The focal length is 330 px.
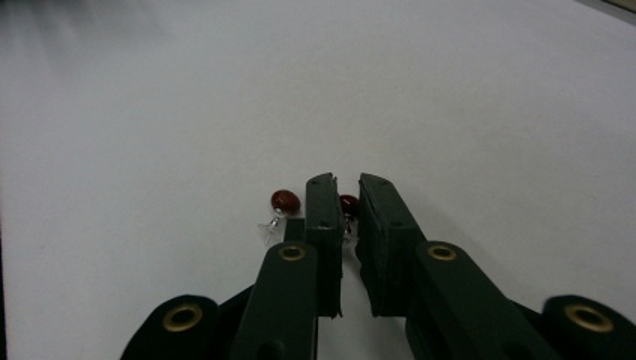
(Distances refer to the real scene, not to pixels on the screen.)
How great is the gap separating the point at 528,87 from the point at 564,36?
41 millimetres

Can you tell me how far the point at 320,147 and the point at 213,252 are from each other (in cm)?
6.0

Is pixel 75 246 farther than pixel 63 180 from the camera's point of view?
No

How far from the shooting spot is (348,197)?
0.320ft

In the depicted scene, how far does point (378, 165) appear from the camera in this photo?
132 mm

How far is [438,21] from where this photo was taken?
0.176m

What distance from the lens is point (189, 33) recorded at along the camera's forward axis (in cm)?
20.2

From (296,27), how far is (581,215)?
0.540 feet

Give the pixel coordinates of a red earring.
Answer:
[347, 204]

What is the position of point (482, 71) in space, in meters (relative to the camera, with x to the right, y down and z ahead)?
(0.077, -0.051, 0.152)

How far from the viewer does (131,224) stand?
133mm

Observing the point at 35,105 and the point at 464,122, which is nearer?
the point at 464,122

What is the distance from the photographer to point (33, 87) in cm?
19.4

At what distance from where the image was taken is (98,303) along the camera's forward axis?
11.7 cm

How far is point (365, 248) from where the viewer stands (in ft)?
0.288

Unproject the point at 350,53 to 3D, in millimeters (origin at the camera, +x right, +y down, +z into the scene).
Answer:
(17, -67, 171)

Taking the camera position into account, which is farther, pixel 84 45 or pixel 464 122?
pixel 84 45

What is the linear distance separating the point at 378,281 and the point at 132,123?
14.9cm
